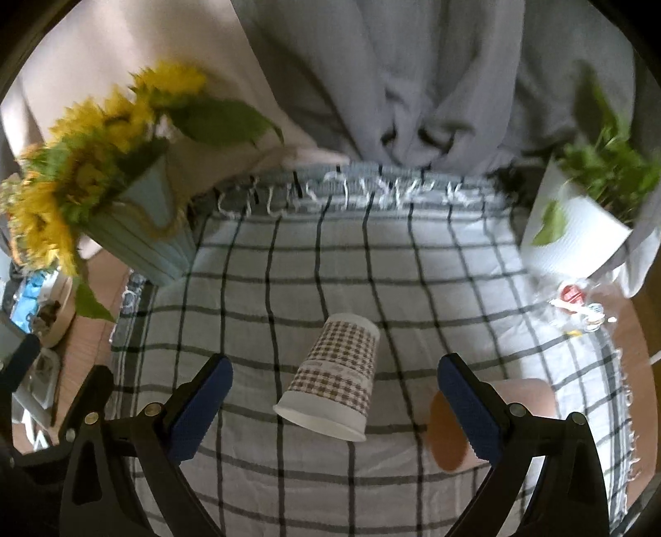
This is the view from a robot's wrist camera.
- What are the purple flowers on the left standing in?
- The flowers are yellow; they're in a bluish-grey vase.
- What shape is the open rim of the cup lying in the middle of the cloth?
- Round
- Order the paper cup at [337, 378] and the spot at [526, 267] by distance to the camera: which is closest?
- the paper cup at [337, 378]
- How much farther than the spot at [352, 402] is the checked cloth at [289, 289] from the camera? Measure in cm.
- approximately 12 cm
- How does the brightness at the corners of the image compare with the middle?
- The corners are darker than the middle of the image.
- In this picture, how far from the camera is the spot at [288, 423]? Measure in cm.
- approximately 20 cm
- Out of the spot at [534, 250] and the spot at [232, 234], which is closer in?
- the spot at [534, 250]
